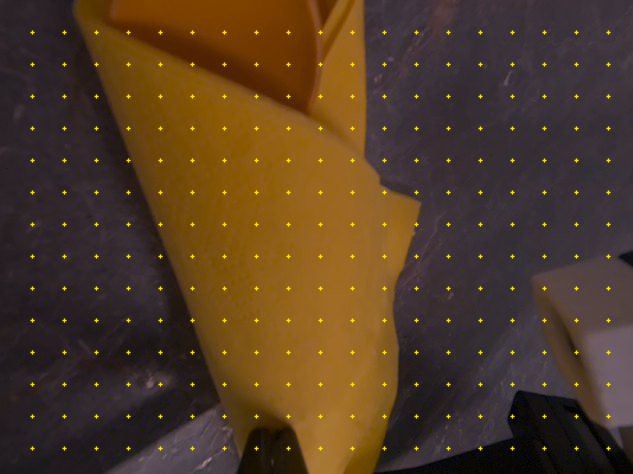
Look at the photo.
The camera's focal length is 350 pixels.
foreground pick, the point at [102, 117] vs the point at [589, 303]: the point at [102, 117]
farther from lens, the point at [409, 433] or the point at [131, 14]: the point at [409, 433]
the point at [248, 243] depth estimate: 7.4 cm
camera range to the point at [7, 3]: 5.8 cm
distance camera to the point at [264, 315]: 8.0 cm
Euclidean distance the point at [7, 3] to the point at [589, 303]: 13.9 cm
